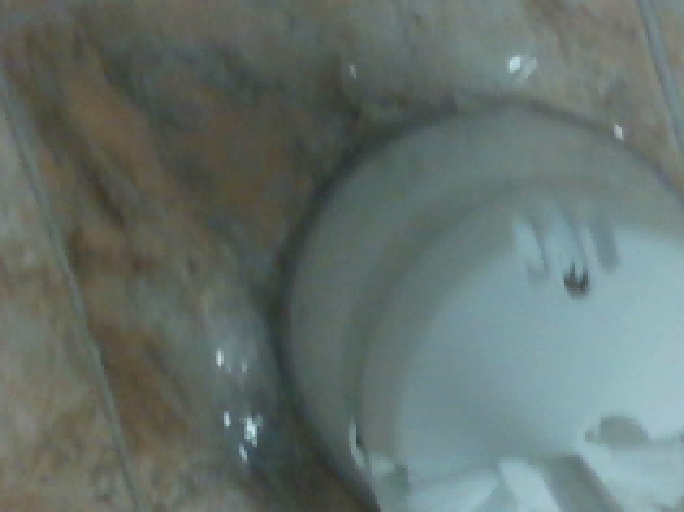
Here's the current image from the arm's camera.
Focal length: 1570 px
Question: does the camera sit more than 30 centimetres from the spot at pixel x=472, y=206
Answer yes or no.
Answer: Yes

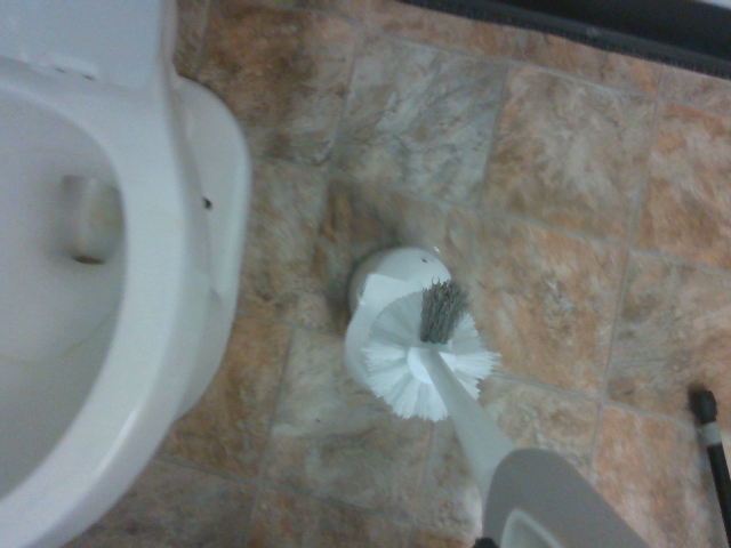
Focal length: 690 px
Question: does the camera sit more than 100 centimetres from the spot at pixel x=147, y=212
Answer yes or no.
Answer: No

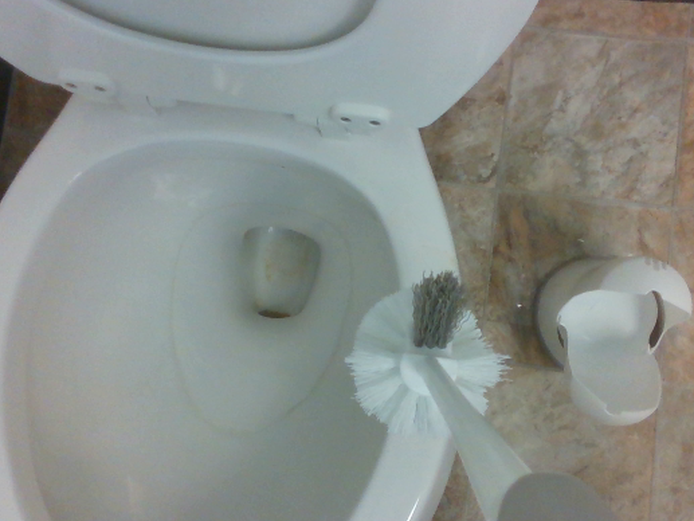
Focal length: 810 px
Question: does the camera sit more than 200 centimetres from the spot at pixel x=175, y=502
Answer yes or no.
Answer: No

